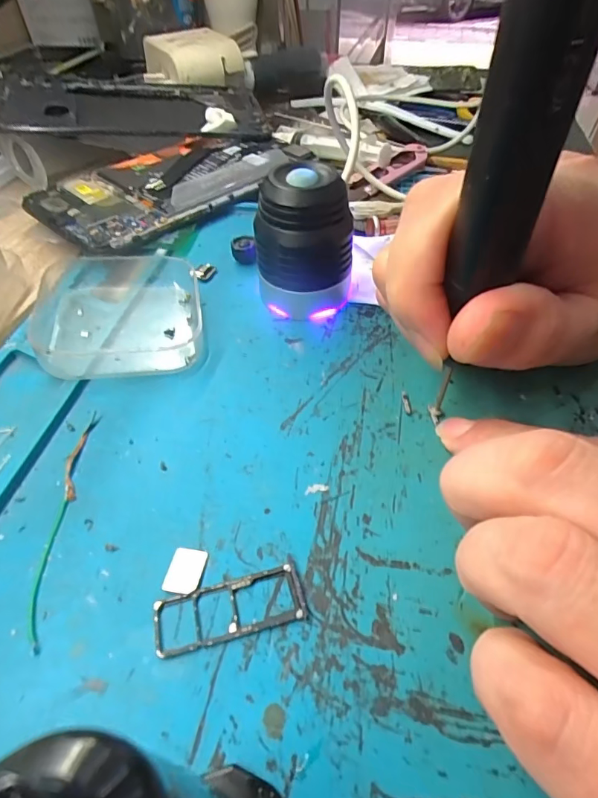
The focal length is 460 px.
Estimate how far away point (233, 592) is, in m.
0.118
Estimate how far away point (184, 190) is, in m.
0.273
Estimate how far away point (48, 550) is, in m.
0.137
